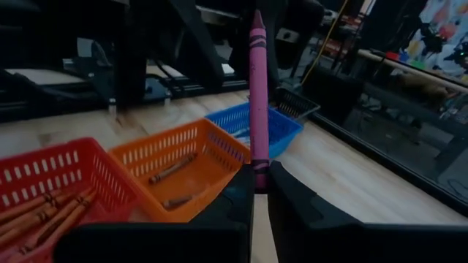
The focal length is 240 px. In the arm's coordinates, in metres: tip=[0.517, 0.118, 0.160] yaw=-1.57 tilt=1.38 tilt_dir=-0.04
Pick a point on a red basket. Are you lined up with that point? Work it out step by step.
Red basket: at (70, 166)
Going straight down, the gripper lands at: (259, 172)
Offset right in the image ≈ -0.169 m
Offset up in the image ≈ 0.116 m
Image right, in the arm's axes = (cos(yaw), sin(yaw)) = (cos(-1.57), sin(-1.57)) = (0.001, -1.000)
Image up, in the arm's axes = (-sin(yaw), cos(yaw)) = (1.000, 0.001)
Move = offset right * image right + offset up * image up = -0.169 * (0.001, -1.000) + 0.116 * (1.000, 0.001) = (0.116, 0.169) m
Goal = tip + move = (0.517, 0.118) + (0.116, 0.169) = (0.633, 0.287) m
Distance to move = sqrt(0.116^2 + 0.169^2) = 0.205 m
Lined up (within 0.02 m)? 0.205 >= 0.02, so no
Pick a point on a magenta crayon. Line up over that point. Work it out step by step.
Magenta crayon: at (257, 77)
Going straight down, the gripper lands at: (259, 172)
Offset right in the image ≈ -0.009 m
Offset up in the image ≈ 0.022 m
Image right, in the arm's axes = (cos(yaw), sin(yaw)) = (cos(-1.57), sin(-1.57)) = (0.001, -1.000)
Image up, in the arm's axes = (-sin(yaw), cos(yaw)) = (1.000, 0.001)
Move = offset right * image right + offset up * image up = -0.009 * (0.001, -1.000) + 0.022 * (1.000, 0.001) = (0.022, 0.009) m
Goal = tip + move = (0.517, 0.118) + (0.022, 0.009) = (0.539, 0.127) m
Distance to move = sqrt(0.022^2 + 0.009^2) = 0.024 m
Already lined up (within 0.02 m)? 0.024 >= 0.02, so no
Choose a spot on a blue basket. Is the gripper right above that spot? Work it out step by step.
Blue basket: at (231, 119)
Going straight down, the gripper lands at: (259, 172)
Offset right in the image ≈ 0.008 m (measured in the arm's xy plane; from this camera angle, the point appears left of the landing spot)
Offset up in the image ≈ 0.296 m
Image right, in the arm's axes = (cos(yaw), sin(yaw)) = (cos(-1.57), sin(-1.57)) = (0.001, -1.000)
Image up, in the arm's axes = (-sin(yaw), cos(yaw)) = (1.000, 0.001)
Move = offset right * image right + offset up * image up = 0.008 * (0.001, -1.000) + 0.296 * (1.000, 0.001) = (0.296, -0.008) m
Goal = tip + move = (0.517, 0.118) + (0.296, -0.008) = (0.813, 0.110) m
Distance to move = sqrt(0.296^2 + (-0.008)^2) = 0.296 m
Lined up (within 0.02 m)? 0.296 >= 0.02, so no
